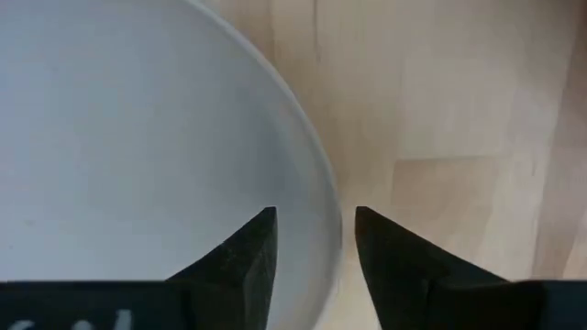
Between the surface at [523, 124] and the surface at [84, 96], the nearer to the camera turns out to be the surface at [84, 96].
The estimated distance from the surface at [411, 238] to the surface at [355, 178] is 4.5 centimetres.
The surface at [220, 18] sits 9.4 centimetres from the camera.
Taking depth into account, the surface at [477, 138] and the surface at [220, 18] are 10.8 centimetres apart.
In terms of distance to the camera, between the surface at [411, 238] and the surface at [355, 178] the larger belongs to the surface at [355, 178].
